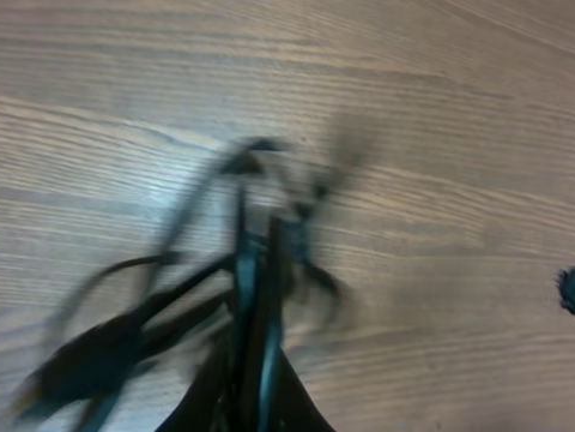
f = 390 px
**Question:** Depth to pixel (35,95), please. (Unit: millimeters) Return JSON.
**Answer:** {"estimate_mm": 298}

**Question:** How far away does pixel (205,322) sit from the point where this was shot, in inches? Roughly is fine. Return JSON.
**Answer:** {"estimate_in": 13}

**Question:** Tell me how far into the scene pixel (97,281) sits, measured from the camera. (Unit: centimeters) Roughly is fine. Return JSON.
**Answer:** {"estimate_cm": 30}

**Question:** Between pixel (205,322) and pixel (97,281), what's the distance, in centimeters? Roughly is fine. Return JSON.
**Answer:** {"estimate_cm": 10}

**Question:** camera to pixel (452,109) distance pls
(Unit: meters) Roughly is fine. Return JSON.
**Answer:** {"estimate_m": 0.47}

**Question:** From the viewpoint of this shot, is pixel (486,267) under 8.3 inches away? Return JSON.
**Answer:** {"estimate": false}

